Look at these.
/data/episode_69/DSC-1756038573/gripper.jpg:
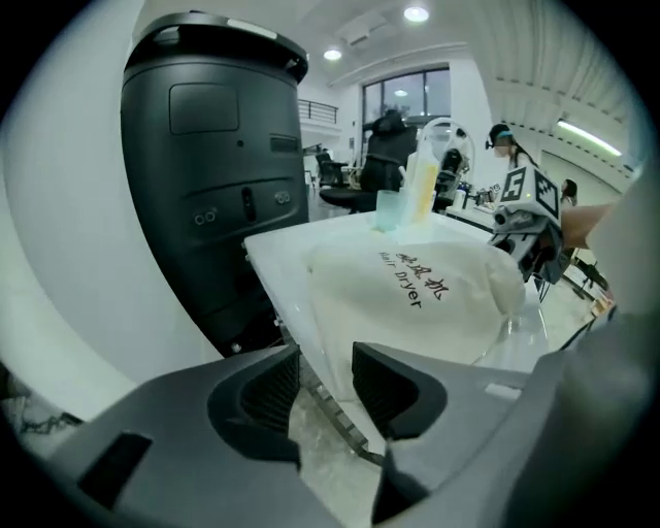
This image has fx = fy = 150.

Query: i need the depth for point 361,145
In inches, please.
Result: 177.6 inches
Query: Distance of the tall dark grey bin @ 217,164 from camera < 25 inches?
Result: Yes
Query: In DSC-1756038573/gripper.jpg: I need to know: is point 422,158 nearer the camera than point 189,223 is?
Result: No
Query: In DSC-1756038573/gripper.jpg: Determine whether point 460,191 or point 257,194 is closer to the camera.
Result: Point 257,194
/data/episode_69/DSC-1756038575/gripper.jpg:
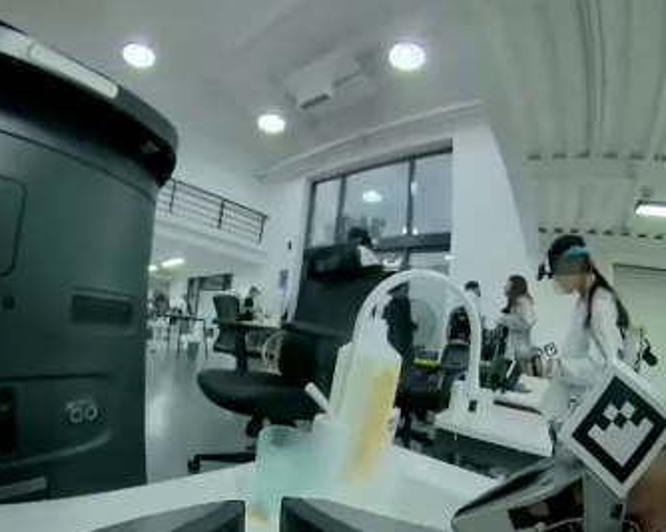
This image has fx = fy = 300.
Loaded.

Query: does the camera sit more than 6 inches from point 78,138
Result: Yes
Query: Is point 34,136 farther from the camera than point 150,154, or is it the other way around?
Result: Point 150,154
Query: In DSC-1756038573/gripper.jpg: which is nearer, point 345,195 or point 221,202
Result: Point 221,202
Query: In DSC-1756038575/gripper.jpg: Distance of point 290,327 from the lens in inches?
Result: 35.3 inches
